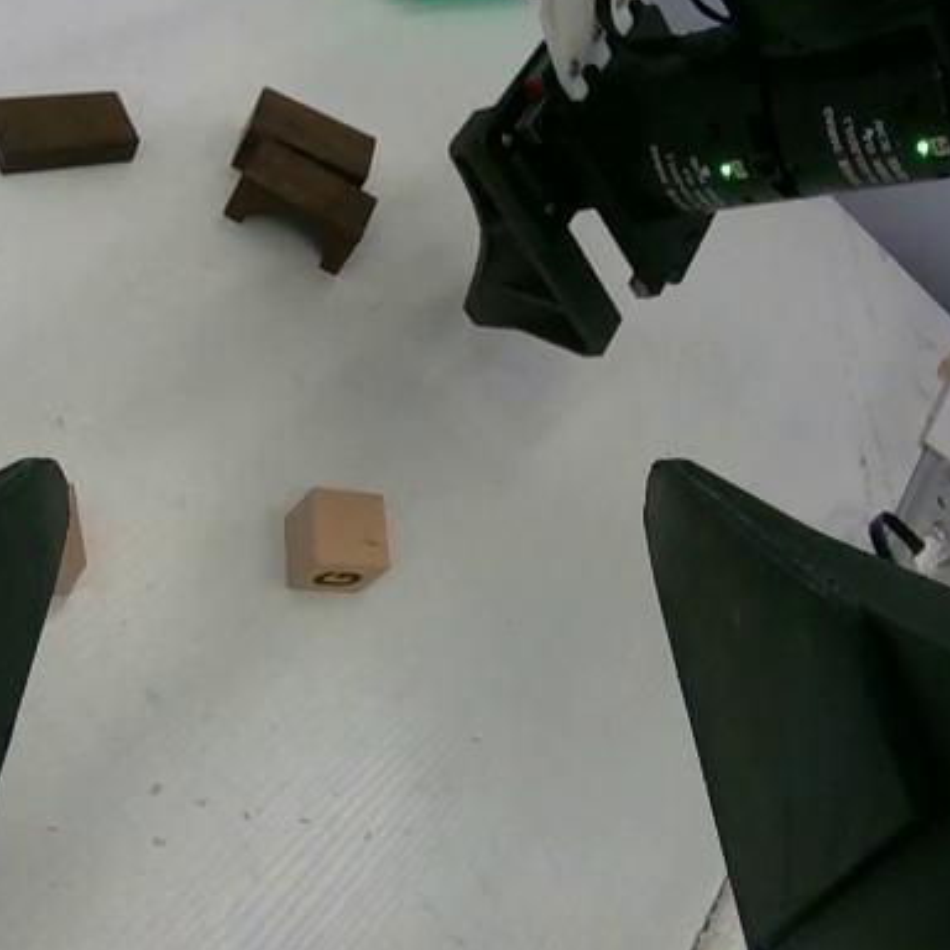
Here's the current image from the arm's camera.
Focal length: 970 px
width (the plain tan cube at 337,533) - 40 millimeters
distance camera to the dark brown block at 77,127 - 422 millimeters
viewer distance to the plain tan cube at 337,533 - 356 millimeters
